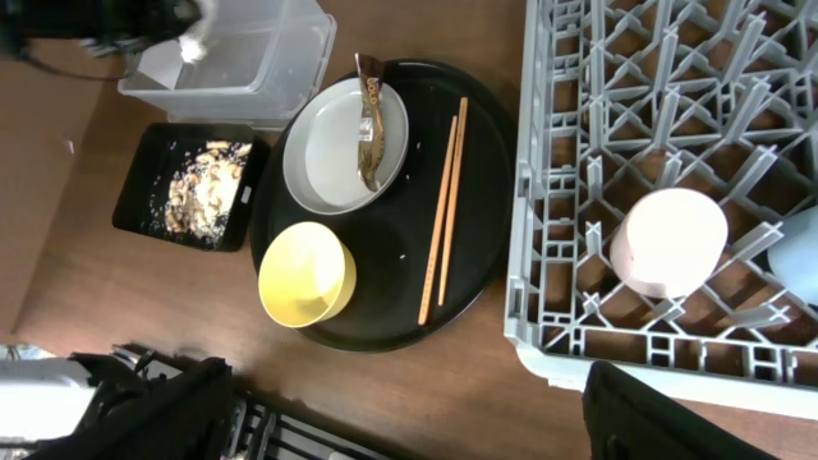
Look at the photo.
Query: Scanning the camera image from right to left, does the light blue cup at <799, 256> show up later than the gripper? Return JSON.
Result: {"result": "no"}
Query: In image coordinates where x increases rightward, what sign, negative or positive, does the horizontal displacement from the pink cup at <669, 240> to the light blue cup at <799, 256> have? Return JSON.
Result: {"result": "positive"}
